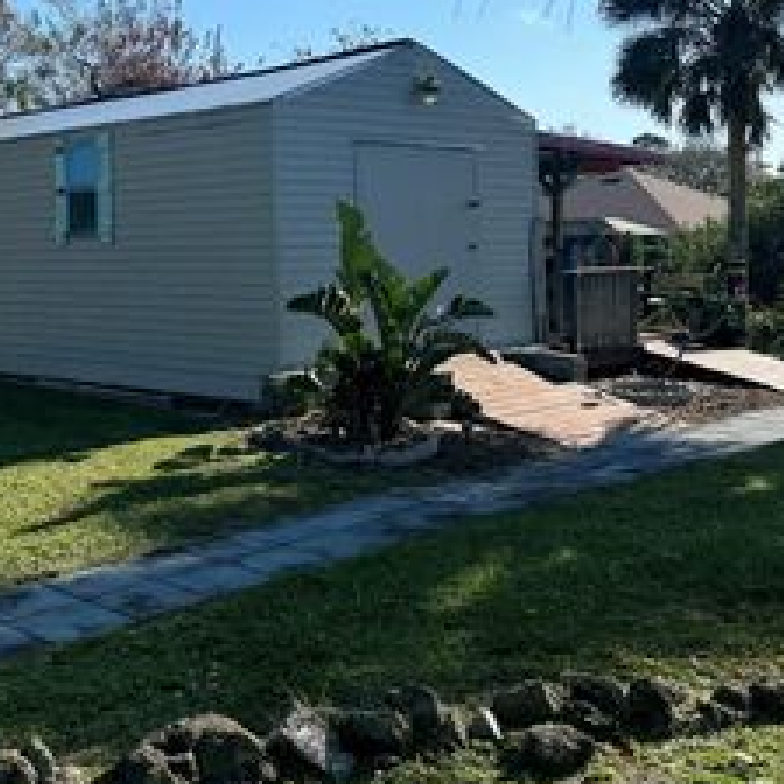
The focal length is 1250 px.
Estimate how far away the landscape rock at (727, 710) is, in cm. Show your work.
Endpoints: (698, 707), (748, 707)
Actual span ≈ 14.7 cm
Apparent span = 748 - 698 = 50 px
Distance = focal length × actual span / apparent span = 1250 × 14.7 / 50 = 367.5 cm
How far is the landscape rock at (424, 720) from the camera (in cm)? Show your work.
Endpoints: (416, 686), (441, 752)
Actual span ≈ 19.7 cm
Apparent span = √((441 - 416)² + (752 - 686)²) = 71 px
Distance = focal length × actual span / apparent span = 1250 × 19.7 / 71 = 346.8 cm
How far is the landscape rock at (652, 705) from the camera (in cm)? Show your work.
Endpoints: (652, 677), (652, 740)
Actual span ≈ 17.6 cm
Apparent span = 740 - 677 = 63 px
Distance = focal length × actual span / apparent span = 1250 × 17.6 / 63 = 349.2 cm
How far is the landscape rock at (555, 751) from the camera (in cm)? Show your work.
Endpoints: (502, 750), (596, 750)
Actual span ≈ 25.0 cm
Apparent span = 596 - 502 = 94 px
Distance = focal length × actual span / apparent span = 1250 × 25.0 / 94 = 332.4 cm
